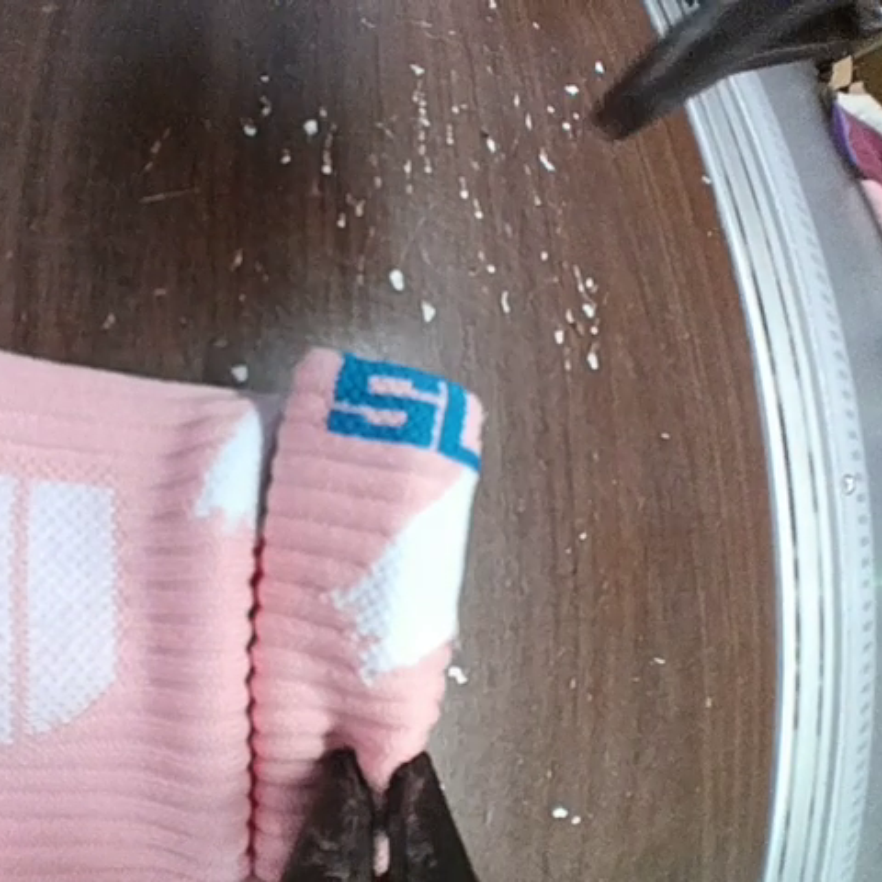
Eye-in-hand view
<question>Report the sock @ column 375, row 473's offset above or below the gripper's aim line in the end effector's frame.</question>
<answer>0.049m up</answer>
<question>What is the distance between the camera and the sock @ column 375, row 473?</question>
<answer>0.087m</answer>
